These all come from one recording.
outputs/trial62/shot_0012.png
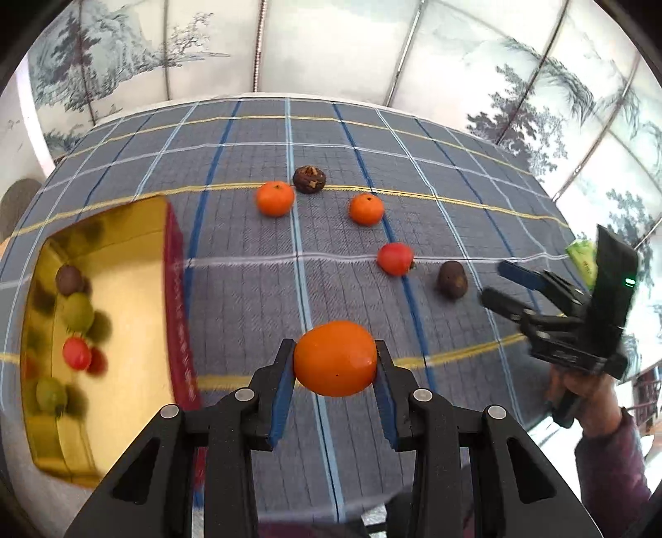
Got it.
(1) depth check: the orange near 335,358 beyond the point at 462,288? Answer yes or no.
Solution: no
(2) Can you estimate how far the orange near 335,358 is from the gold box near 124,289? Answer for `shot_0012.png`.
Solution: Best guess: 0.216 m.
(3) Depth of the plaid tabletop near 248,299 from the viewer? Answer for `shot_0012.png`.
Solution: I'd say 0.206 m.
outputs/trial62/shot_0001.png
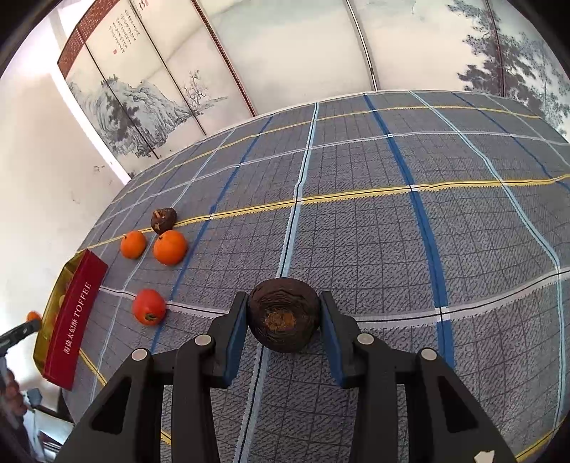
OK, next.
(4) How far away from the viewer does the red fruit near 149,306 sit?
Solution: Roughly 0.149 m from the viewpoint.
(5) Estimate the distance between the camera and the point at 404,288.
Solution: Estimated at 0.112 m.
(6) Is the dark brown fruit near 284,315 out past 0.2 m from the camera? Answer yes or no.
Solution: no
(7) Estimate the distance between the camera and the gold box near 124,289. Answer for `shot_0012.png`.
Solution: Somewhere near 0.181 m.
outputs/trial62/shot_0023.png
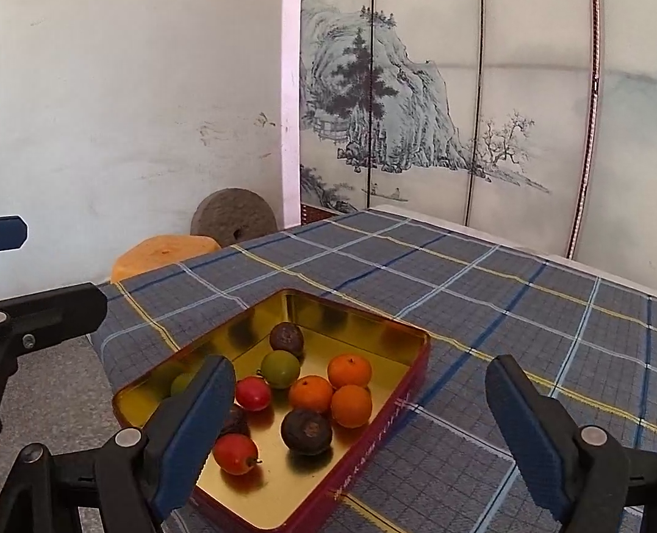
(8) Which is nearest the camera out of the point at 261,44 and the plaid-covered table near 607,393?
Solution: It's the plaid-covered table near 607,393.
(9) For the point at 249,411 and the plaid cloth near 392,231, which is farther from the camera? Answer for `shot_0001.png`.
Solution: I'd go with the plaid cloth near 392,231.
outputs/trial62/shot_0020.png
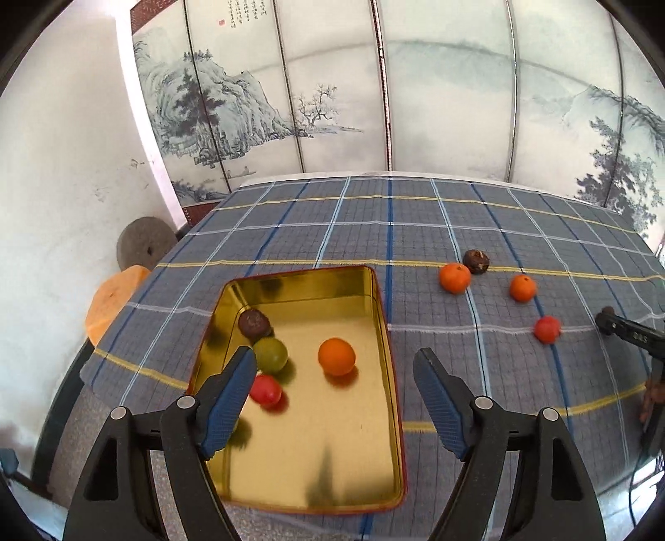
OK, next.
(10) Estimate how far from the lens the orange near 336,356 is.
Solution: Maybe 0.223 m.
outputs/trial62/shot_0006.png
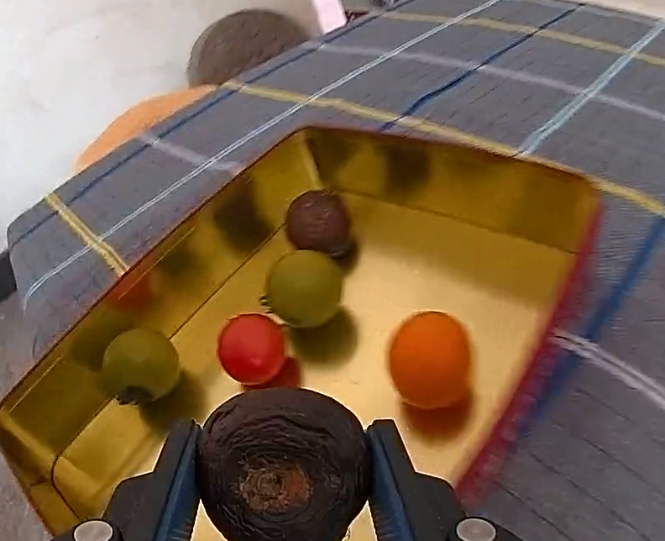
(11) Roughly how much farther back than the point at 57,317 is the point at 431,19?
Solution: Just about 0.233 m.
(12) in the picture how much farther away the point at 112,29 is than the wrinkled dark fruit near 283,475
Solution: My estimate is 1.280 m.
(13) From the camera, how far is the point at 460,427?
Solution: I'd estimate 0.189 m.
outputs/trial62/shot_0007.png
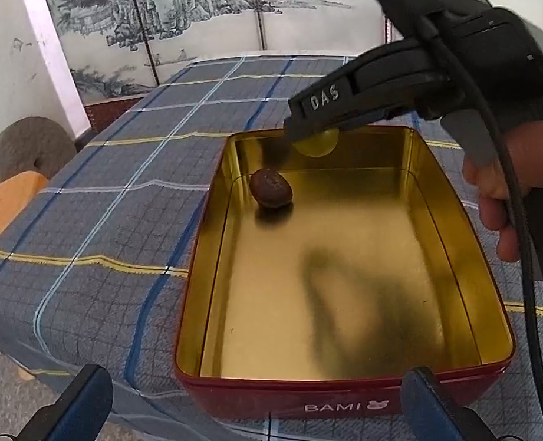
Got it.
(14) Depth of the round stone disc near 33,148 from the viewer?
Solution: It's roughly 1.356 m from the lens.
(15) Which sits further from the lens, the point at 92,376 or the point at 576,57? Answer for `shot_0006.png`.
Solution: Looks like the point at 576,57.
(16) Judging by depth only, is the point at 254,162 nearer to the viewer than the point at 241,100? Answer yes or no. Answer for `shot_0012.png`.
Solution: yes
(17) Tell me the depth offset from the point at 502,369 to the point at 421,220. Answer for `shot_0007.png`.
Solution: 0.146 m farther.
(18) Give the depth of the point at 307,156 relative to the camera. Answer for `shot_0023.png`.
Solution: It's roughly 1.881 m from the lens.
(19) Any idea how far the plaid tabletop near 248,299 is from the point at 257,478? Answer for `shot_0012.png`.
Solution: Approximately 0.145 m.
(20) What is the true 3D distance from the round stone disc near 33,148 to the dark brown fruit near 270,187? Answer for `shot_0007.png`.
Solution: About 1.530 m.
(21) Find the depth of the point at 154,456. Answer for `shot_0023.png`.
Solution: Roughly 0.068 m from the viewpoint.
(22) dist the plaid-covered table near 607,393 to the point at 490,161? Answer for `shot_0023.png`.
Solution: About 1.014 m, straight-line.
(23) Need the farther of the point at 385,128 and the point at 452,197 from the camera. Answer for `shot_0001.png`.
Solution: The point at 385,128, I'd say.
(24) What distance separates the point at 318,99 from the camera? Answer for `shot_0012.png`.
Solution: Close to 0.475 m.
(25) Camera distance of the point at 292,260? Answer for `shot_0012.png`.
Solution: Maybe 0.233 m.
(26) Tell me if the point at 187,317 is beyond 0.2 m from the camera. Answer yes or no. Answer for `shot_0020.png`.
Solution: yes
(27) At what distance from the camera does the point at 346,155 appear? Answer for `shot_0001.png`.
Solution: 0.221 m or so.
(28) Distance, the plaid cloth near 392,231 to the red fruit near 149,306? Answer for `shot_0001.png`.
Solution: Close to 0.196 m.
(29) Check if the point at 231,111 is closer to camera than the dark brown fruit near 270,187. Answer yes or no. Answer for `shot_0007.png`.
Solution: no
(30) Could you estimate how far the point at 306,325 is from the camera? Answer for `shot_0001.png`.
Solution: 0.100 m from the camera.
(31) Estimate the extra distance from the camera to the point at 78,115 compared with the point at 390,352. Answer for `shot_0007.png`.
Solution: It's 1.437 m deeper.
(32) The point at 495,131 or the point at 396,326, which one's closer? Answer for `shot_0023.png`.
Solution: The point at 396,326 is the nearer one.
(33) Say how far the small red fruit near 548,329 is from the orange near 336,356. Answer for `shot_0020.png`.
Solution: About 0.235 m.
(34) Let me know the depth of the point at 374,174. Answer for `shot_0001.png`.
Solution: Its depth is about 0.185 m.
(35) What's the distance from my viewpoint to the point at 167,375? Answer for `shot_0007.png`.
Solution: About 0.204 m from the camera.
